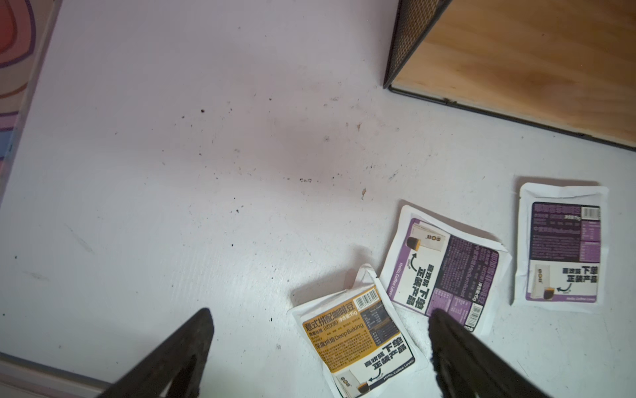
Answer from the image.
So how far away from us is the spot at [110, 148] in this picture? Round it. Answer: 8 in
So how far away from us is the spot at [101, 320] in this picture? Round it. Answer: 8 in
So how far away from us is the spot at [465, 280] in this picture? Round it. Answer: 9 in
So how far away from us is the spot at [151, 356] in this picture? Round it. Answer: 3 in
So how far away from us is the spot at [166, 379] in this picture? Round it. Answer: 3 in
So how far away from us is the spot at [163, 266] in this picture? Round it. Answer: 8 in
